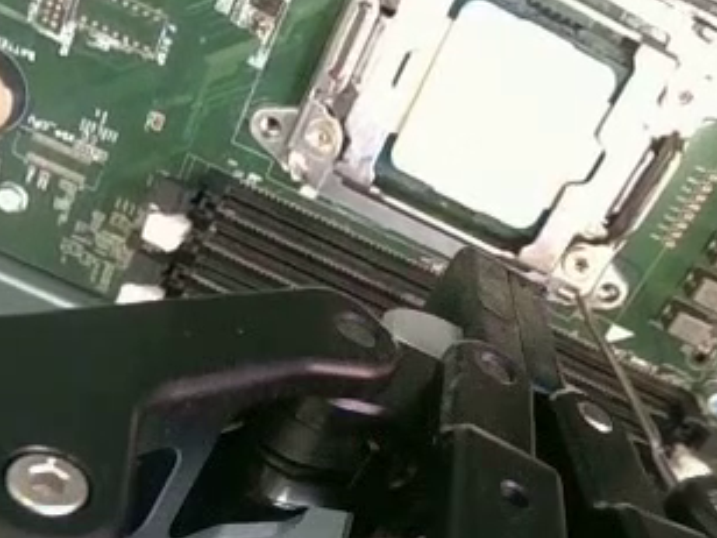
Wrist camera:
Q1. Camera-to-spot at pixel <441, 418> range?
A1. 0.105 metres.

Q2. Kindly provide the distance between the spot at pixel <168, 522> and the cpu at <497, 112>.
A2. 0.142 metres.

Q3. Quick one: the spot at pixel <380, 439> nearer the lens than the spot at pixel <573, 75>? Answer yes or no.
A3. Yes.

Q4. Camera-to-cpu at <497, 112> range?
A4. 0.214 metres.

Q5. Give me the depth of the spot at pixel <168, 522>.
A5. 0.097 metres.

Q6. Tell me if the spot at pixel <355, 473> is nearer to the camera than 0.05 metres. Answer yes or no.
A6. No.

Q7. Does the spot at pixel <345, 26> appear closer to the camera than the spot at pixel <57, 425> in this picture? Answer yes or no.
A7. No.

